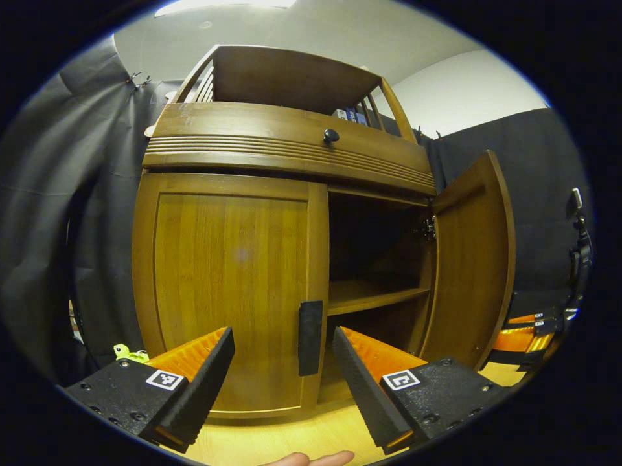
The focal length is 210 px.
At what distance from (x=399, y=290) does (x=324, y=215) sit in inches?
10.93

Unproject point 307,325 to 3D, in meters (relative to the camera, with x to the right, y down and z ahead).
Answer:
(-0.002, 0.131, 0.234)

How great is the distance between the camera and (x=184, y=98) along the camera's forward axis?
277 millimetres

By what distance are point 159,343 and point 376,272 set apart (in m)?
0.556

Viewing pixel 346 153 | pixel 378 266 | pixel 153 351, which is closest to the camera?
pixel 153 351

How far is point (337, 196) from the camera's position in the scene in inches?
13.54

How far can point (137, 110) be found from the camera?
0.494 metres

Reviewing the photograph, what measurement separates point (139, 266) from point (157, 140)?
0.205 metres

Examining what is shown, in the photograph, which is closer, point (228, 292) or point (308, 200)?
point (228, 292)

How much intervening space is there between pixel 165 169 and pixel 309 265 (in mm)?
251

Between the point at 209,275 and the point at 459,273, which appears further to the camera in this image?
the point at 459,273

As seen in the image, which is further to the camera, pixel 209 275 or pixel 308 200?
pixel 308 200

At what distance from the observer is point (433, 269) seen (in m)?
0.390

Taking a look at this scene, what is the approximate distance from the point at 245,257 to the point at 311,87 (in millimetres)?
760

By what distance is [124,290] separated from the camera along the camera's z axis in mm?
449

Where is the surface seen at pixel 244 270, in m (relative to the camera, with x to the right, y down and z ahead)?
(-0.081, 0.053, 0.242)

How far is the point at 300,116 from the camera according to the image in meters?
0.298

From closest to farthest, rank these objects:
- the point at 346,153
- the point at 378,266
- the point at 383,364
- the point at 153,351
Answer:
the point at 383,364, the point at 153,351, the point at 346,153, the point at 378,266

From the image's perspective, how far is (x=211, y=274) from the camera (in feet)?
0.739

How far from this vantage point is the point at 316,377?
0.257 m

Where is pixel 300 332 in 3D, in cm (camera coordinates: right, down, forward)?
(-1.0, 14.4, 23.5)

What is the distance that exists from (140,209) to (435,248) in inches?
20.74

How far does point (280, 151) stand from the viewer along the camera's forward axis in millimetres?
272
